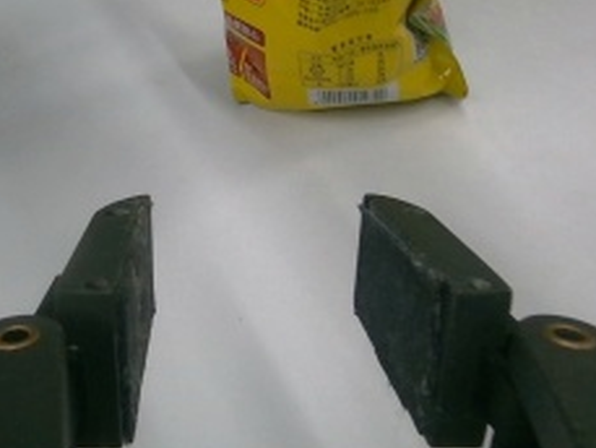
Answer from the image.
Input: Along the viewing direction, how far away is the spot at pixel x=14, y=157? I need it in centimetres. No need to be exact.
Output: About 25 centimetres.
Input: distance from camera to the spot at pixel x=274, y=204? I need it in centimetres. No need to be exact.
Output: About 22 centimetres.
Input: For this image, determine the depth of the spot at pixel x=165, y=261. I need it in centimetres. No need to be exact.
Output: About 21 centimetres.
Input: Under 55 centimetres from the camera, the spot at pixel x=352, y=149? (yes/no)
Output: Yes.
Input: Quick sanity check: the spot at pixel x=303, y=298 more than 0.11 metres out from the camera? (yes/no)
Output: Yes.
